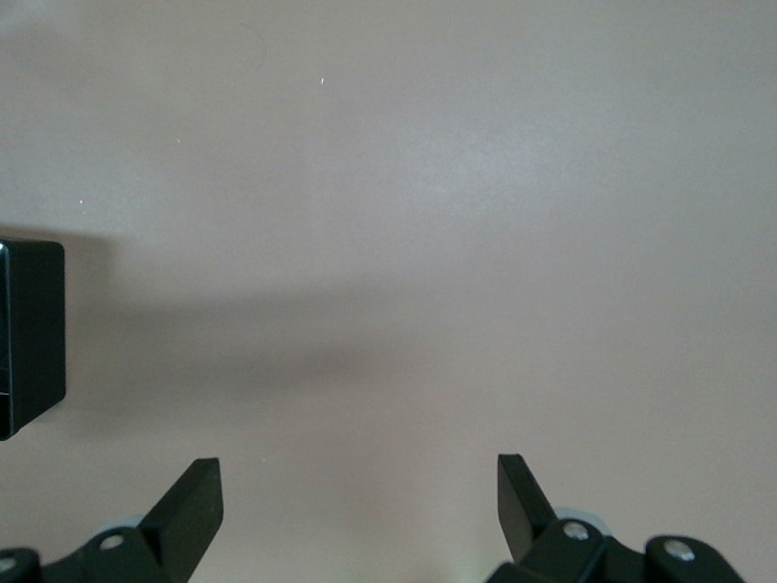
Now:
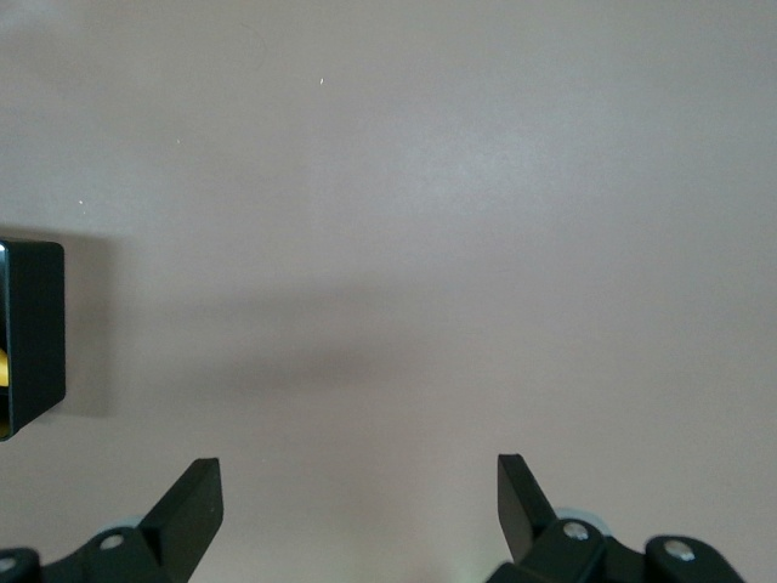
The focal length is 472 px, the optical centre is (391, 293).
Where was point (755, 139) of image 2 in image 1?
[755, 139]
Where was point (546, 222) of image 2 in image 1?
[547, 222]
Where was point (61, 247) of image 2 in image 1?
[61, 246]
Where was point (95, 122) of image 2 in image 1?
[95, 121]
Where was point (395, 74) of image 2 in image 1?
[395, 74]
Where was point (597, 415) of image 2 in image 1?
[598, 416]
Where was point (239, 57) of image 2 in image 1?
[240, 57]
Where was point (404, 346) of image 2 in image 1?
[405, 346]
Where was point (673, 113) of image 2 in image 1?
[673, 113]
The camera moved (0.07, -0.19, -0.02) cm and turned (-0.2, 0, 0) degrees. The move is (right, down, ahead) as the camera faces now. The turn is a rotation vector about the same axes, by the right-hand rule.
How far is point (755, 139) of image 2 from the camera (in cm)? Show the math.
Match in image 1: (755, 139)
Lens distortion: small
Without the rotation = (755, 139) rotated by (0.2, 0, 0) degrees = (755, 137)
Shift in y = 137 - 139 = -2 px, too small to triangulate
Depth ~ 57.8 cm
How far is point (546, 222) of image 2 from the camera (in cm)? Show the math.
Match in image 1: (547, 222)
Lens distortion: small
Without the rotation = (547, 222) rotated by (0.2, 0, 0) degrees = (547, 220)
Shift in y = 220 - 222 = -2 px, too small to triangulate
Depth ~ 60.2 cm
